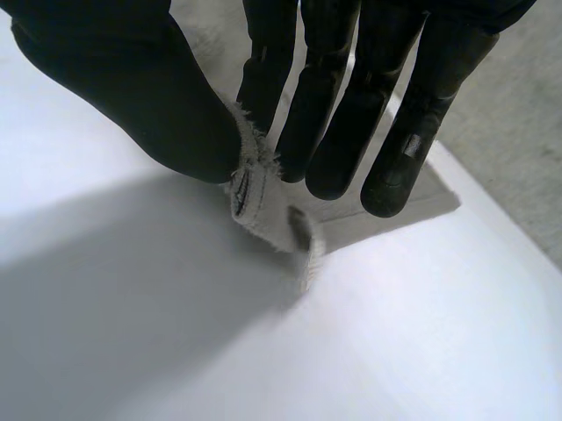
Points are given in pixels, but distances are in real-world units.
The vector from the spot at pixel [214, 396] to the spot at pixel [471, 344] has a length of 8 in.
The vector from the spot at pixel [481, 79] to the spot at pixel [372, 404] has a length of 23 in.
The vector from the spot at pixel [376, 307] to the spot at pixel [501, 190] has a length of 20 in.
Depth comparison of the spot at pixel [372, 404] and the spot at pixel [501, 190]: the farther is the spot at pixel [501, 190].
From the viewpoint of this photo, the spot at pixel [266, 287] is 7 in away.
